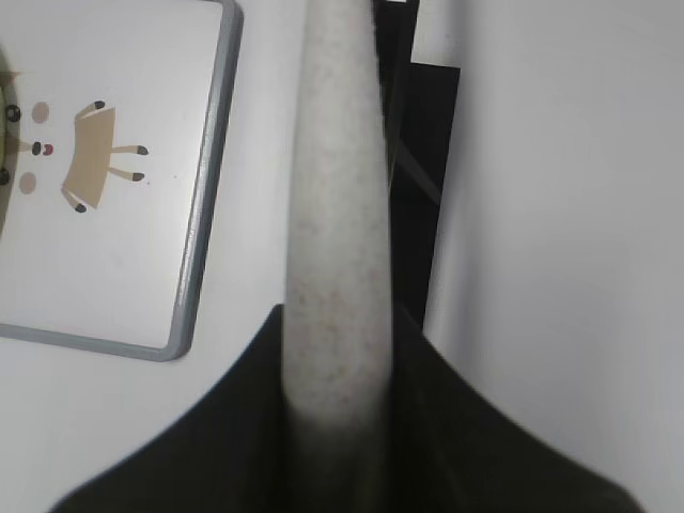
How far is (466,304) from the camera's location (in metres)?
0.300

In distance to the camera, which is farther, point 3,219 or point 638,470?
point 3,219

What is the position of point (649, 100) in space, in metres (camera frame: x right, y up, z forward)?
(0.172, 0.077, 0.298)

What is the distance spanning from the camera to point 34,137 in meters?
0.314

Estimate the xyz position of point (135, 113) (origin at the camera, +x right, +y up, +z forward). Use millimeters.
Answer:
(-123, 73, 310)

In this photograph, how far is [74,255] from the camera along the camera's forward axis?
0.310 m

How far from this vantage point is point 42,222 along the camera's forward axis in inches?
12.27

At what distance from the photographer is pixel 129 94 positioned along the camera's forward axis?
0.311m

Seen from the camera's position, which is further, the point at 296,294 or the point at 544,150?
the point at 544,150

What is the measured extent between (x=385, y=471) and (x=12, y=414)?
307mm

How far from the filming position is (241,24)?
0.314 meters

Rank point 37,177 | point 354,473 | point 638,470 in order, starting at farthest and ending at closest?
point 37,177 → point 638,470 → point 354,473

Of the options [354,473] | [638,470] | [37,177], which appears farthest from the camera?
[37,177]

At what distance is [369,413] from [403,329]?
0.020m

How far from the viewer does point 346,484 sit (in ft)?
0.293

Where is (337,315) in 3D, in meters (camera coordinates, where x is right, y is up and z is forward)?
(-0.001, -0.013, 0.089)

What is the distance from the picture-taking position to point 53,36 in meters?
0.316

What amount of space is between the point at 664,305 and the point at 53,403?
0.354 m

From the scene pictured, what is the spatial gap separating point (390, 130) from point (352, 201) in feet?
0.317

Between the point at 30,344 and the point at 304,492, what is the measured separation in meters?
0.287

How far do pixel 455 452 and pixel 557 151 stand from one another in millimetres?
268

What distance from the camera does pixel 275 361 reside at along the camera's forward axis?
9.5cm

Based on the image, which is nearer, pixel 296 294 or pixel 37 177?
pixel 296 294
